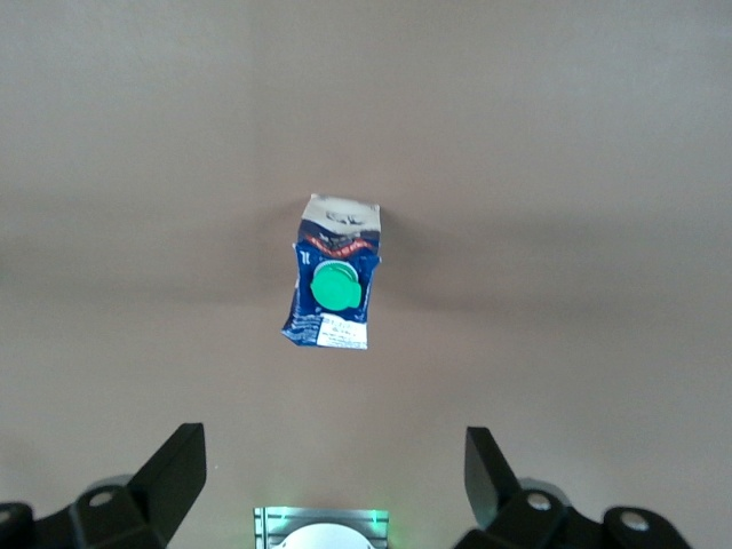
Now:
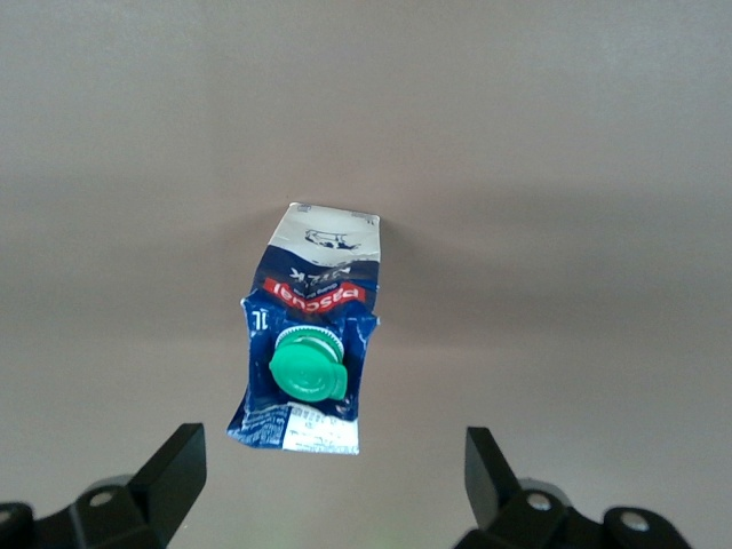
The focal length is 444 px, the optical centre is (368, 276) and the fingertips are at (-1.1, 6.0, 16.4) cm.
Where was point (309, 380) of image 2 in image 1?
[336, 294]
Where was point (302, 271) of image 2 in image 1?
[327, 236]
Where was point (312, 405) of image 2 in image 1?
[337, 314]
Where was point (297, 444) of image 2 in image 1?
[327, 341]
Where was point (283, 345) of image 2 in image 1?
[320, 272]
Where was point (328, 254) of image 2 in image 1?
[343, 227]
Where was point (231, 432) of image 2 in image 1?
[284, 332]
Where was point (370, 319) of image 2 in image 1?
[375, 257]
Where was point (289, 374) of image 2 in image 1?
[323, 291]
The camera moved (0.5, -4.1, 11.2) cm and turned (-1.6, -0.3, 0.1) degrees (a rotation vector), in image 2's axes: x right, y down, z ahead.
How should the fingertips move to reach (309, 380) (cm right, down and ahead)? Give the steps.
Same point in image 1: (336, 294)
Lens distortion: small
With the camera's turn undone = (336, 294) rotated by (1.6, 0.3, -0.1) degrees = (338, 282)
Parallax in y = 282 − 380 = -98 px
Pixels from centre = 282 − 276 = 6 px
Depth = (focal length × move down − pixels from centre × move ahead) ÷ parallax = (444 × (-4.1) − 6 × 11.2) ÷ (-98) = (-1820.4 − 67.2) ÷ (-98) = -1887.6 ÷ (-98) = 19.3 cm
Right of the camera = (x − centre x) × depth ÷ focal length = (309 − 368) × 19.3 ÷ 444 = -2.6 cm
Down from the camera = (y − centre y) × depth ÷ focal length = (380 − 276) × 19.3 ÷ 444 = 4.5 cm
From the fingertips = (right, down, depth) − fingertips = (-2.6, 4.5, 19.3) − (-1.1, 6.0, 16.4) = (-1.5, -1.5, 2.9) cm
Between the fingers? no
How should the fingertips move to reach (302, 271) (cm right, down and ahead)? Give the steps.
Same point in image 1: (327, 236)
Lens distortion: small
With the camera's turn undone = (327, 236) rotated by (1.6, 0.3, -0.1) degrees = (329, 224)
Parallax in y = 224 − 271 = -47 px
Pixels from centre = 224 − 276 = -52 px
Depth = (focal length × move down − pixels from centre × move ahead) ÷ parallax = (444 × (-4.1) − (-52) × 11.2) ÷ (-47) = (-1820.4 − (-582.4)) ÷ (-47) = -1238 ÷ (-47) = 26.3 cm
Right of the camera = (x − centre x) × depth ÷ focal length = (302 − 368) × 26.3 ÷ 444 = -3.9 cm
Down from the camera = (y − centre y) × depth ÷ focal length = (271 − 276) × 26.3 ÷ 444 = -0.3 cm
From the fingertips = (right, down, depth) − fingertips = (-3.9, -0.3, 26.3) − (-1.1, 6.0, 16.4) = (-2.8, -6.3, 9.9) cm
Between the fingers? no
